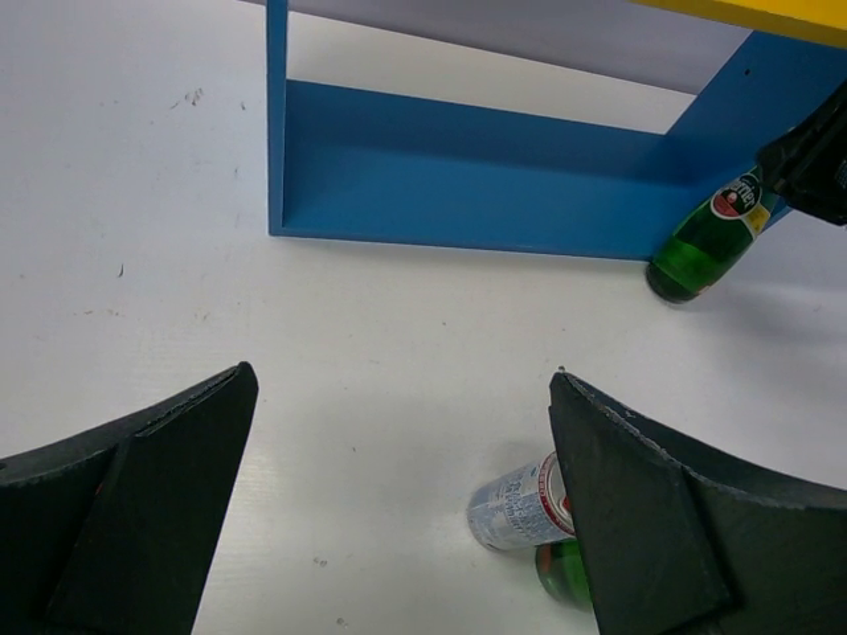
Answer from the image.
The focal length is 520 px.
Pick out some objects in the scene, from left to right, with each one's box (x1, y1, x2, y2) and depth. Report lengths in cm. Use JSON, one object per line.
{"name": "blue shelf", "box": [267, 0, 847, 259], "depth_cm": 52.4}
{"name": "silver aluminum can", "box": [467, 452, 574, 550], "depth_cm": 31.7}

